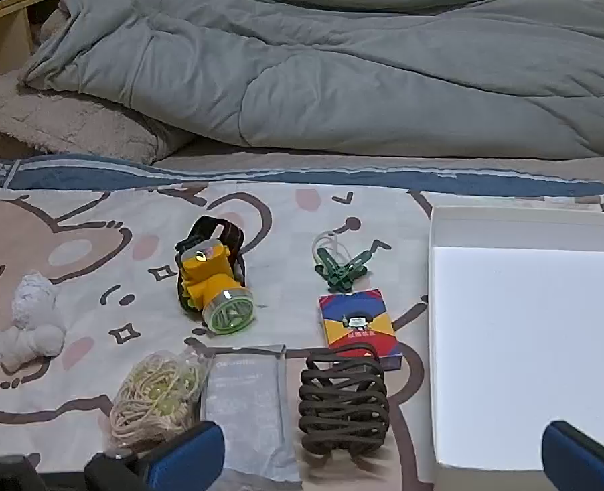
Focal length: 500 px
Tell me whether the point at (181, 173) is closer to the camera than the point at (30, 237). no
Tell me whether the point at (159, 141) is closer to the camera than the point at (305, 237). no
Tell me whether the point at (359, 266) is closer to the camera than the point at (317, 167). yes
Is the point at (478, 29) out past 20 inches from the camera? yes
Could you work out the distance between the point at (159, 141) and the point at (181, 173)? Tell me briefly. Approximately 4.6 inches.
